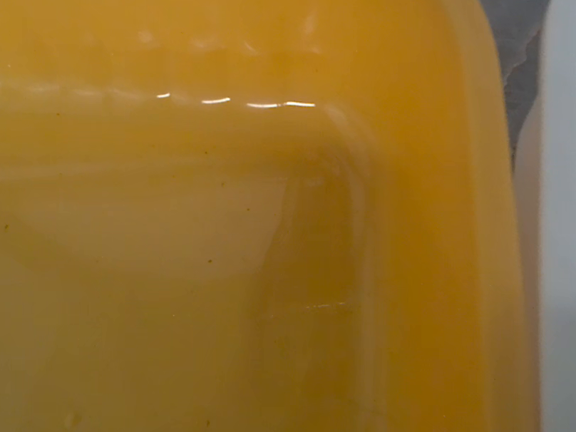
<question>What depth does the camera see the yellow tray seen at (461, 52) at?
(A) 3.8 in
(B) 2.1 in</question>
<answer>A</answer>
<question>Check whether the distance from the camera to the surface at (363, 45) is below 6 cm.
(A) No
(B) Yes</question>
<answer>A</answer>
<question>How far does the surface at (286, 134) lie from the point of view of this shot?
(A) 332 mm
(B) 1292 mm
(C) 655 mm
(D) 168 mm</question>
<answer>D</answer>
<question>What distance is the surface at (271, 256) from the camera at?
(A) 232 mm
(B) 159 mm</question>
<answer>B</answer>
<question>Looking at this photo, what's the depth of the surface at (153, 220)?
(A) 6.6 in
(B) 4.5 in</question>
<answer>A</answer>
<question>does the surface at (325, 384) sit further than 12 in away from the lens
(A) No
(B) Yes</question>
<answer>A</answer>
